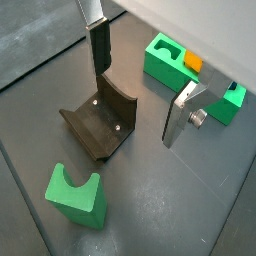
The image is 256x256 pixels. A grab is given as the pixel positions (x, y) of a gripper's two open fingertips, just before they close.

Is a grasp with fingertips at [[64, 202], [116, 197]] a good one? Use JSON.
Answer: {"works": false, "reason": "finger_hits_object"}

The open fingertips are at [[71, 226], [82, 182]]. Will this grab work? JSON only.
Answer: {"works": true}

